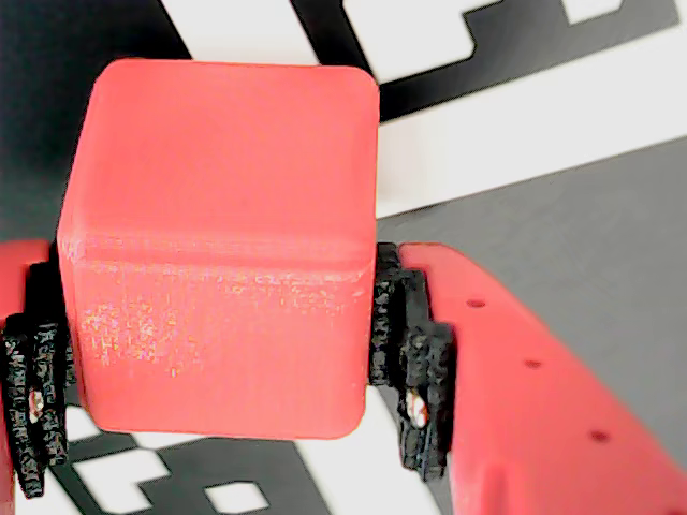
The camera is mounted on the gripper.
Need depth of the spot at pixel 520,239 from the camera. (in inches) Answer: 6.6 in.
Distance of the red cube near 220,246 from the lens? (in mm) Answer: Close to 108 mm.
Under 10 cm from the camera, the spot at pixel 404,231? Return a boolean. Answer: false
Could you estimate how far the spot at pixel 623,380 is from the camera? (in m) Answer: 0.192 m or so.
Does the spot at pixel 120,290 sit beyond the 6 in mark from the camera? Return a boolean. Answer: false
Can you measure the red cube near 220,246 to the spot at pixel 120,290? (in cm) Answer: roughly 1.8 cm
